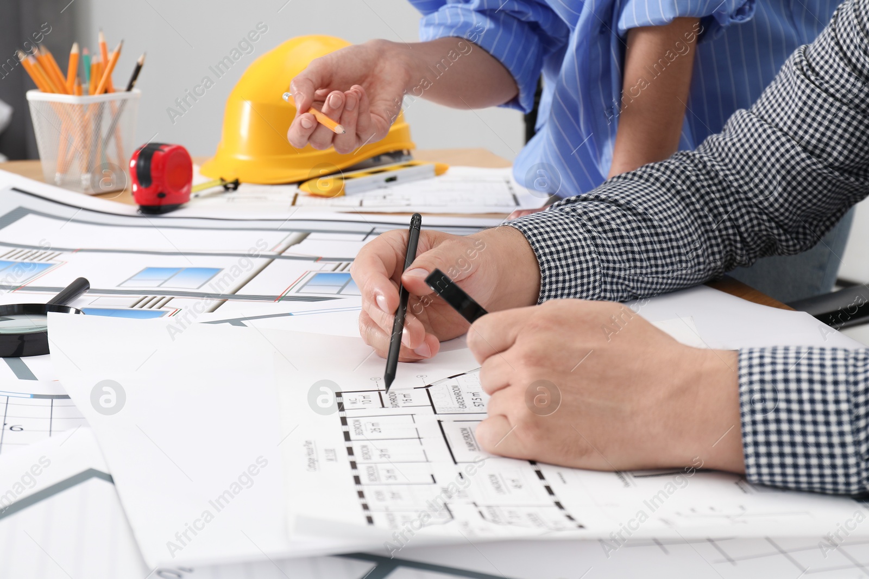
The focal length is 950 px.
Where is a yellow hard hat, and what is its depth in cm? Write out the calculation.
Location: (274, 118)
Edges: (221, 135), (402, 114)
Size in the image = √((402 − 221)² + (135 − 114)²) = 182 px
Physical size ≈ 22.5 cm
Depth = focal length × physical size ÷ size in the image = 950 × 22.5 ÷ 182 = 117.4 cm
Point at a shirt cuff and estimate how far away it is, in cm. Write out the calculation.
Location: (561, 255)
Edges: (535, 212), (589, 299)
Size in the image = √((589 − 535)² + (299 − 212)²) = 102 px
Physical size ≈ 8.4 cm
Depth = focal length × physical size ÷ size in the image = 950 × 8.4 ÷ 102 = 78.2 cm
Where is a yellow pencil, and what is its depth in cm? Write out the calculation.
Location: (319, 116)
Edges: (283, 94), (345, 132)
Size in the image = √((345 − 283)² + (132 − 94)²) = 73 px
Physical size ≈ 6.8 cm
Depth = focal length × physical size ÷ size in the image = 950 × 6.8 ÷ 73 = 88.5 cm
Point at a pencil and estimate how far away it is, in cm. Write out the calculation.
Location: (402, 303)
Edges: (386, 390), (416, 212)
Size in the image = √((416 − 386)² + (390 − 212)²) = 181 px
Physical size ≈ 12.8 cm
Depth = focal length × physical size ÷ size in the image = 950 × 12.8 ÷ 181 = 67.2 cm
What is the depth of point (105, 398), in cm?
64.0
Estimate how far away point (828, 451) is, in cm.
58.8
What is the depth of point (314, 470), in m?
0.581
